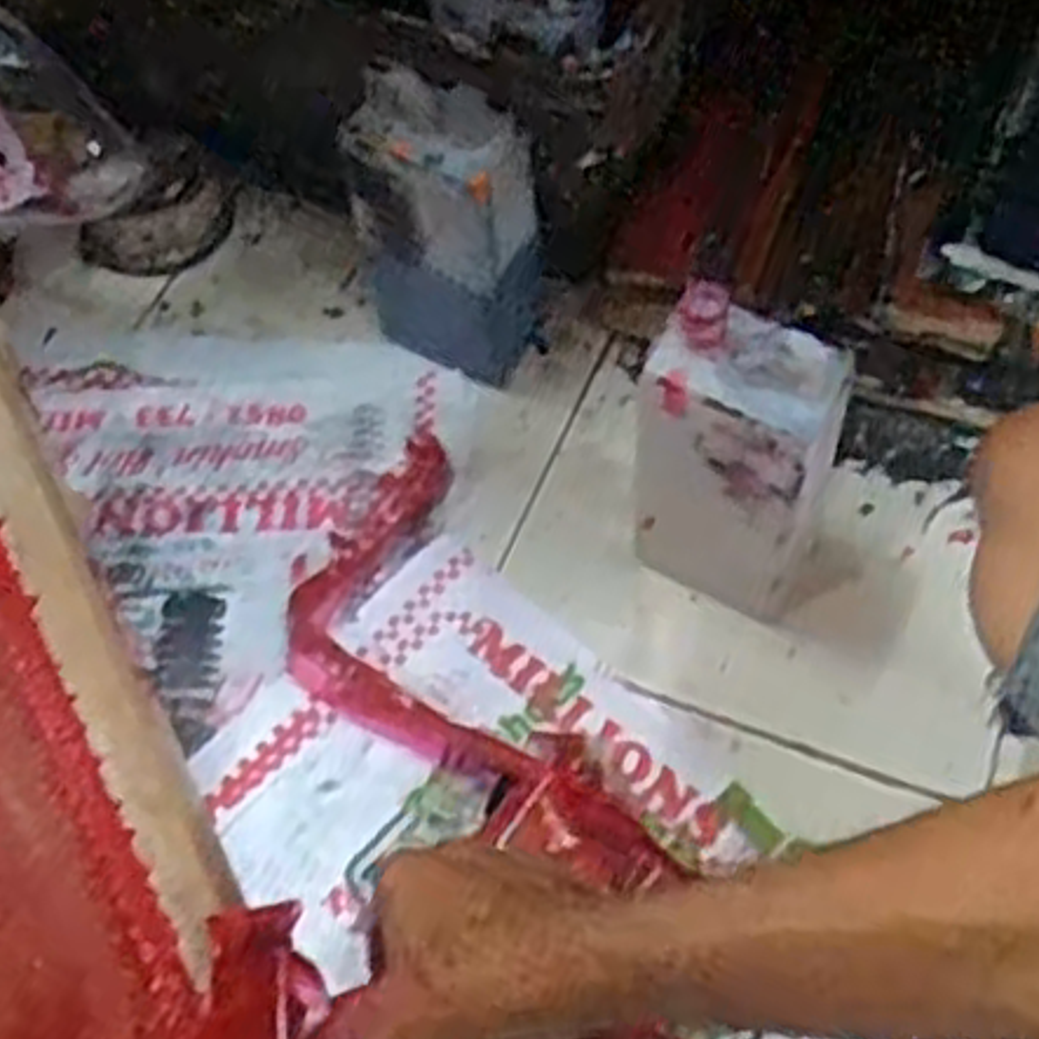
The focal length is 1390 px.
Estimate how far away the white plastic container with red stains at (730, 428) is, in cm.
74.6
